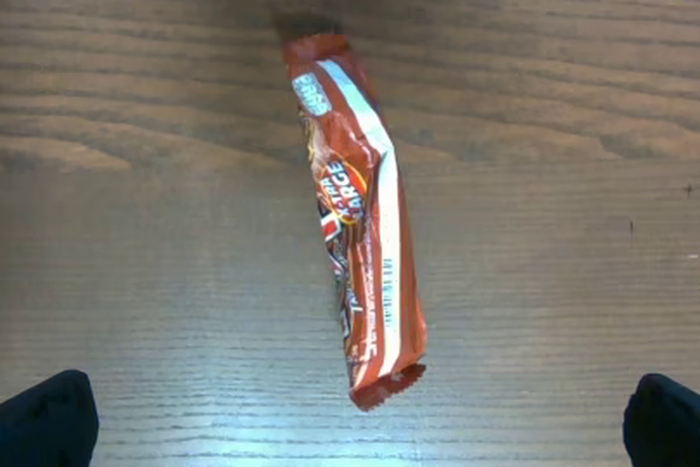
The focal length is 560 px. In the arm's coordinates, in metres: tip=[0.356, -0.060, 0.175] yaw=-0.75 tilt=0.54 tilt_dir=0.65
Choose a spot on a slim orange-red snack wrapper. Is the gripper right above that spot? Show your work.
Slim orange-red snack wrapper: pixel (355, 166)
Spot straight below the gripper: (316, 303)
Offset right in the image ~ 0.016 m
Offset up in the image ~ 0.065 m
Image right, in the arm's axes = (cos(yaw), sin(yaw)) = (cos(-0.75), sin(-0.75)) = (0.732, -0.682)
Image up, in the arm's axes = (-sin(yaw), cos(yaw)) = (0.682, 0.732)
Move = offset right * image right + offset up * image up = 0.016 * (0.732, -0.682) + 0.065 * (0.682, 0.732) = (0.056, 0.037) m
Goal = tip + move = (0.356, -0.060) + (0.056, 0.037) = (0.412, -0.023) m
Length of the move = sqrt(0.056**2 + 0.037**2) = 0.067 m
Lined up (within 0.02 m)? 0.067 >= 0.02, so no
